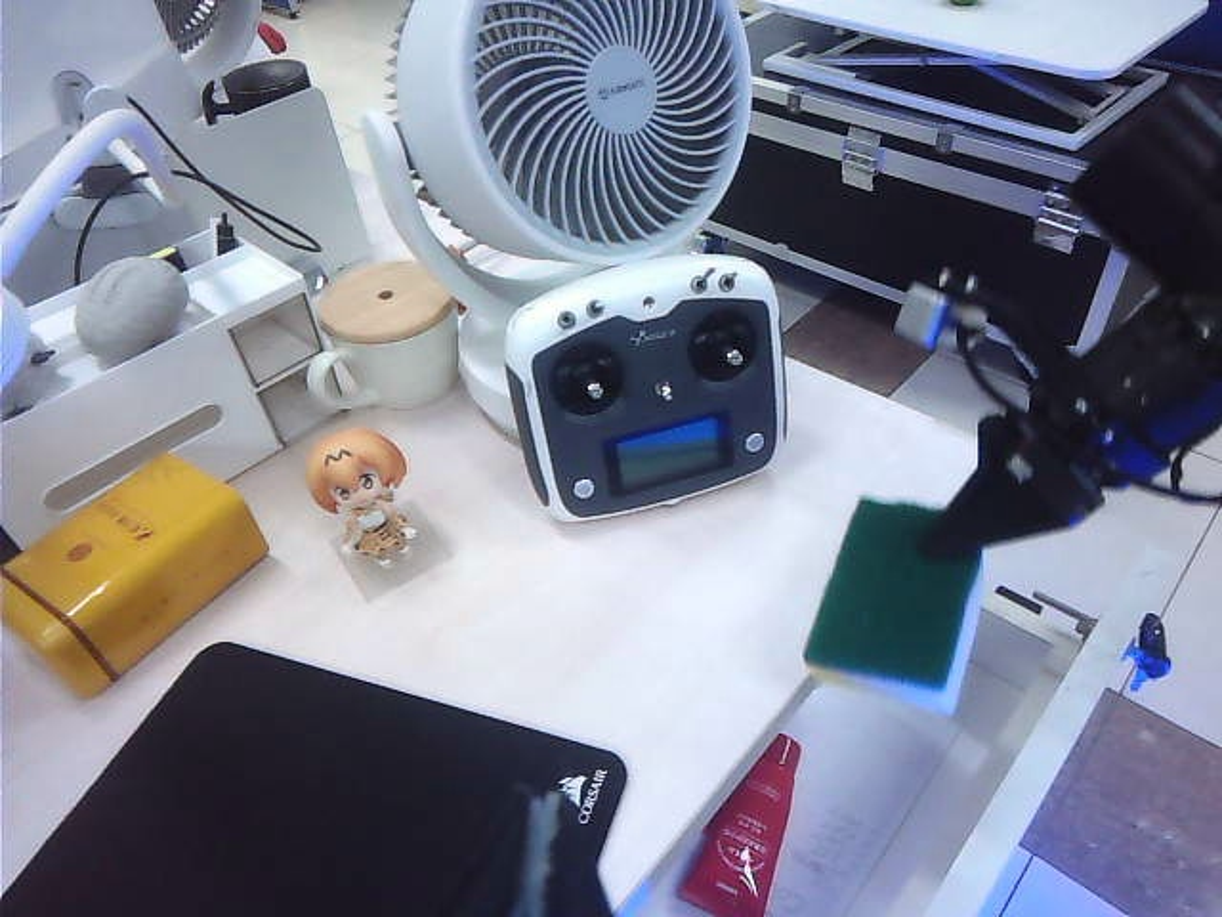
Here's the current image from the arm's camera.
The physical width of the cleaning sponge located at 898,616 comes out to 70 millimeters.
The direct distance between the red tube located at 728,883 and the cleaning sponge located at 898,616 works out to 235 millimeters.
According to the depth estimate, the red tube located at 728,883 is 549 millimeters from the camera.
